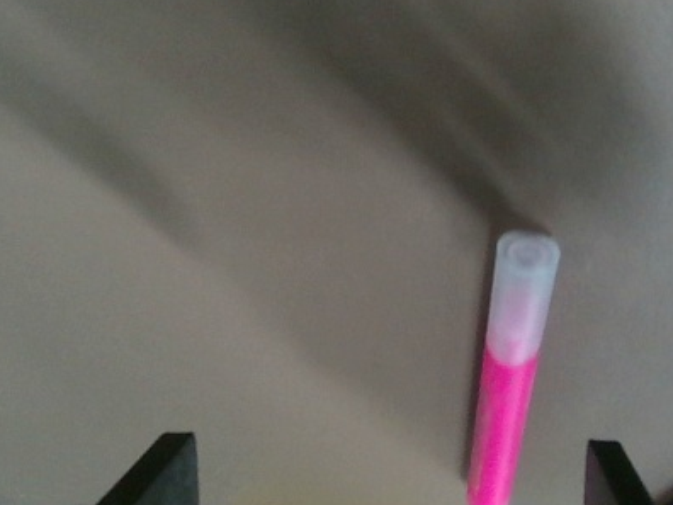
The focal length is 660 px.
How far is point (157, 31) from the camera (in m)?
0.142
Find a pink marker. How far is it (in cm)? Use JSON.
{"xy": [527, 257], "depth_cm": 15.8}
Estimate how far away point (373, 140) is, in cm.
15.1
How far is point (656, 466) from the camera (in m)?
0.213
